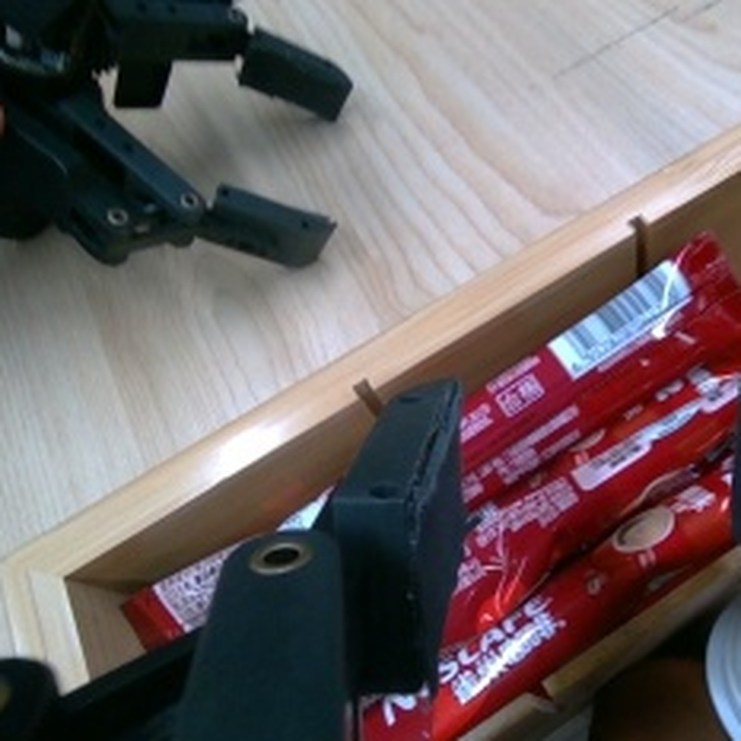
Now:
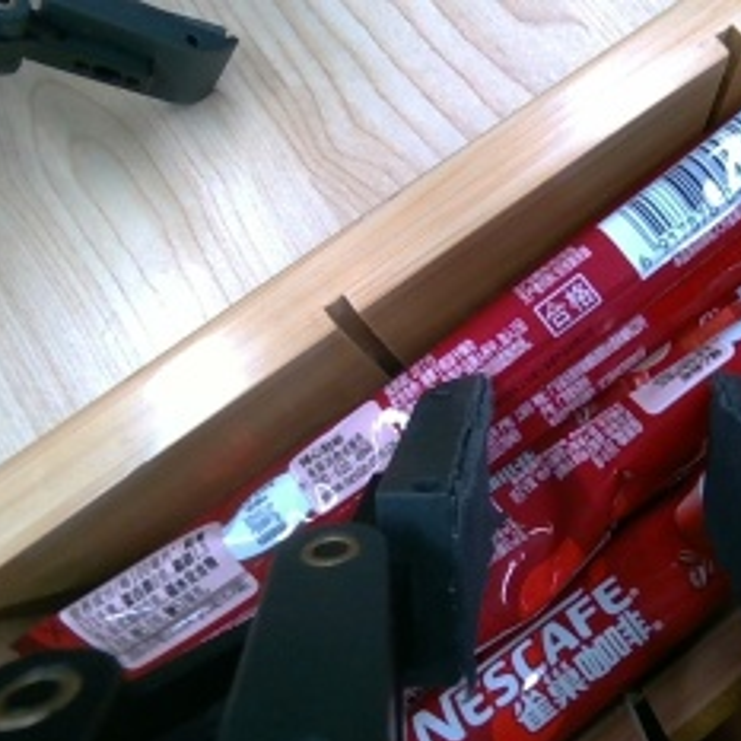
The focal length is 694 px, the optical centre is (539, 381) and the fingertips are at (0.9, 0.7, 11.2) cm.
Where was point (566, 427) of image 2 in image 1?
[520, 489]
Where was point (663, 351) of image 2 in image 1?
[596, 437]
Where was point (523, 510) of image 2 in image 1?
[484, 552]
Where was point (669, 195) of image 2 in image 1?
[597, 323]
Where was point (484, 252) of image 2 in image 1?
[467, 359]
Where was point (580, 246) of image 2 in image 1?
[533, 356]
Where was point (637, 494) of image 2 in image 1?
[568, 549]
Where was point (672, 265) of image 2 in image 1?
[596, 370]
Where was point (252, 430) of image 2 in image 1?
[296, 475]
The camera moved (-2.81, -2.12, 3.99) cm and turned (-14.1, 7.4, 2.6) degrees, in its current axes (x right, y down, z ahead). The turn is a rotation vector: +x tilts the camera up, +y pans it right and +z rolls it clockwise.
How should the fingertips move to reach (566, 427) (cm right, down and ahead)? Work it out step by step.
Same point in image 1: (520, 489)
Lens distortion: small
With the camera's turn undone = (520, 489) rotated by (14.1, -7.4, -2.6) degrees = (431, 320)
Disparity in x = 431 − 566 = -135 px
Pixels from centre = 431 − 539 = -108 px
Depth = (focal length × move right − pixels from centre × move ahead) ÷ disparity = (694 × (-2.81) − (-108) × 3.99) ÷ (-135) = (-1950.14 − (-430.92)) ÷ (-135) = -1519.22 ÷ (-135) = 11.3 cm
Right of the camera = (x − centre x) × depth ÷ focal length = (566 − 539) × 11.3 ÷ 694 = 0.4 cm
Down from the camera = (y − centre y) × depth ÷ focal length = (427 − 381) × 11.3 ÷ 694 = 0.7 cm
Offset = (right, down, depth) − fingertips = (0.4, 0.7, 11.3) − (0.9, 0.7, 11.2) = (-0.5, 0.0, 0.1) cm
Would closing now pinch that exact spot? yes
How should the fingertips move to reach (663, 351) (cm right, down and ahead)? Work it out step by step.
Same point in image 1: (596, 437)
Lens distortion: small
With the camera's turn undone = (596, 437) rotated by (14.1, -7.4, -2.6) degrees = (504, 264)
Disparity in x = 504 − 663 = -159 px
Pixels from centre = 504 − 539 = -35 px
Depth = (focal length × move right − pixels from centre × move ahead) ÷ disparity = (694 × (-2.81) − (-35) × 3.99) ÷ (-159) = (-1950.14 − (-139.65)) ÷ (-159) = -1810.49 ÷ (-159) = 11.4 cm
Right of the camera = (x − centre x) × depth ÷ focal length = (663 − 539) × 11.4 ÷ 694 = 2.0 cm
Down from the camera = (y − centre y) × depth ÷ focal length = (351 − 381) × 11.4 ÷ 694 = -0.5 cm
Offset = (right, down, depth) − fingertips = (2.0, -0.5, 11.4) − (0.9, 0.7, 11.2) = (1.1, -1.2, 0.2) cm
Would closing now pinch that exact spot? maybe
